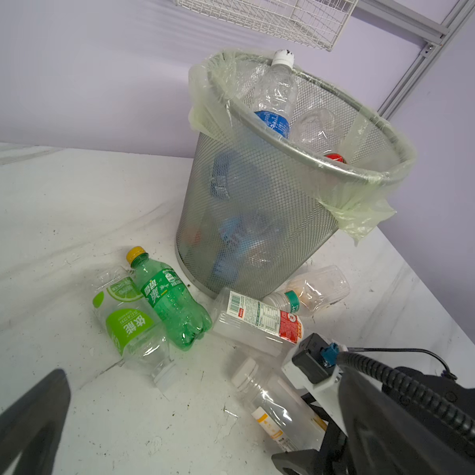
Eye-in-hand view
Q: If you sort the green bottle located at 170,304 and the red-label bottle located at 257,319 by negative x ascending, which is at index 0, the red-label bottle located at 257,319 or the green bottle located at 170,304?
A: the red-label bottle
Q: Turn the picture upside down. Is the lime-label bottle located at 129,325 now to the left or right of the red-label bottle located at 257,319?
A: right
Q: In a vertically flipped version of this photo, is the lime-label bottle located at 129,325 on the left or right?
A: left
